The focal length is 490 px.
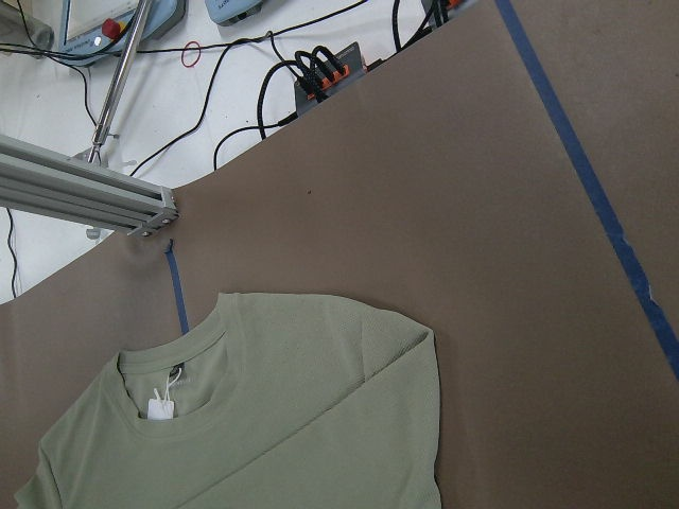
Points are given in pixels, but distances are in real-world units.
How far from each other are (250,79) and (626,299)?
0.534m

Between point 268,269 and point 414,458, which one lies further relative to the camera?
point 268,269

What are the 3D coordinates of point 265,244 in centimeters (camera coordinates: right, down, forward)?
(-7.4, -0.8, 48.0)

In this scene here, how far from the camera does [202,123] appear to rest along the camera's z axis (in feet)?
2.304

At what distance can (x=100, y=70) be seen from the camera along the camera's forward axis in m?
0.850

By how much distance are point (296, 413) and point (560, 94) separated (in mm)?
337

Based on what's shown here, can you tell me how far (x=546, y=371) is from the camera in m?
0.342

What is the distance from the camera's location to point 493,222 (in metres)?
0.375

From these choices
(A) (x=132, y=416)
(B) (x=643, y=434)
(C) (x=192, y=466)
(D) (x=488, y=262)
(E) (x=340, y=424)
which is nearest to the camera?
(B) (x=643, y=434)

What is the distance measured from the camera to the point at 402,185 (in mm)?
418

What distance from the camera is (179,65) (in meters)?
0.746

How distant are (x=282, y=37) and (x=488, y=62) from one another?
1.126 ft

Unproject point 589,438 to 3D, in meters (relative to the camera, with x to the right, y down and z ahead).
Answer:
(0.164, 0.122, 0.323)

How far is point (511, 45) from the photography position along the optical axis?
389 mm

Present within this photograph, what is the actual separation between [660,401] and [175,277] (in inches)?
17.63

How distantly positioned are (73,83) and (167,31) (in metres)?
0.245

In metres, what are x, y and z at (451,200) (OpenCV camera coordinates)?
(0.089, -0.042, 0.395)

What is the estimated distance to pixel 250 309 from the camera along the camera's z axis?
0.474 m

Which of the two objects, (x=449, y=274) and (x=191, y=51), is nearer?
(x=449, y=274)

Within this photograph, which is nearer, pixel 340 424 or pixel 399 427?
pixel 399 427

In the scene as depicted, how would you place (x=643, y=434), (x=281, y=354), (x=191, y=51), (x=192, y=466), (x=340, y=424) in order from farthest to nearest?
(x=191, y=51) > (x=192, y=466) > (x=281, y=354) > (x=340, y=424) > (x=643, y=434)

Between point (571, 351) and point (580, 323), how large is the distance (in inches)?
0.79

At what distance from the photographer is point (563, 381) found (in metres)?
0.336
